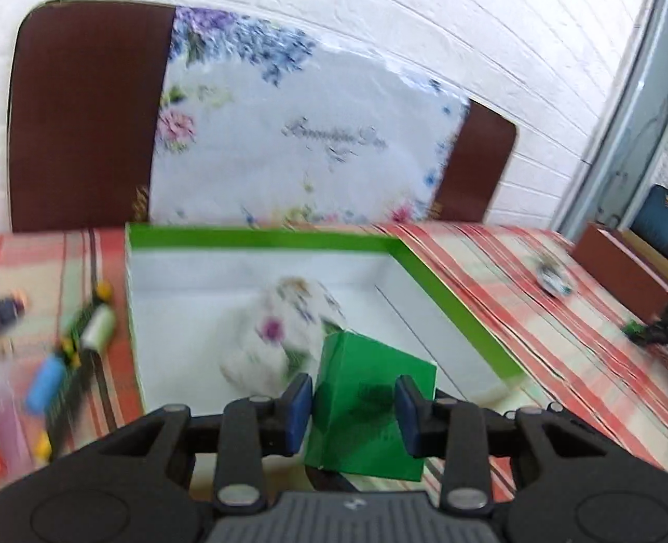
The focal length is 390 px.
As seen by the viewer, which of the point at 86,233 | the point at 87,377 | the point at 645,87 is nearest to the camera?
the point at 87,377

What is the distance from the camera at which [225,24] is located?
338 millimetres

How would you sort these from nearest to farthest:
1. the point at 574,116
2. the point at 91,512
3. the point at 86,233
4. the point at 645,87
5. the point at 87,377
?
1. the point at 91,512
2. the point at 87,377
3. the point at 86,233
4. the point at 574,116
5. the point at 645,87

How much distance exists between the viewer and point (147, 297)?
308 mm

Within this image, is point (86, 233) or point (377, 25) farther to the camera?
point (377, 25)

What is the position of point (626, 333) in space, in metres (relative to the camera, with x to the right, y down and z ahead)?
(0.577, 0.115, 0.601)

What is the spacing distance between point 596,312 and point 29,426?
0.843m

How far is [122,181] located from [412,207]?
0.472 meters

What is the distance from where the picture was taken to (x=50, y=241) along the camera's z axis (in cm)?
33.2

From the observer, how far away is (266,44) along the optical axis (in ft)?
1.220

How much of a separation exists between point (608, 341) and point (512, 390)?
0.442m

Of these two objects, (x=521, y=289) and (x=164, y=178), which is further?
(x=521, y=289)

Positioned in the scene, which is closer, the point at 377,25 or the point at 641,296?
the point at 377,25

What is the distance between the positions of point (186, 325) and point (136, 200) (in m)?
0.190

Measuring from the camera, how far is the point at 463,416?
8.9 cm

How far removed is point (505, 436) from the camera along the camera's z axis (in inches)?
3.42

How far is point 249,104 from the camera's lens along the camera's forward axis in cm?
40.4

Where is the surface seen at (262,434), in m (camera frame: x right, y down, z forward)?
(-0.019, 0.043, 0.095)

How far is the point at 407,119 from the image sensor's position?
54.4 cm

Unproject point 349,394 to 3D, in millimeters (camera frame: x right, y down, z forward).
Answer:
(6, 46, 141)

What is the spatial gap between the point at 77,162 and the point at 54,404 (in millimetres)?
263

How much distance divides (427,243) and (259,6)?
42.4cm

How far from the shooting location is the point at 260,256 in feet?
1.136
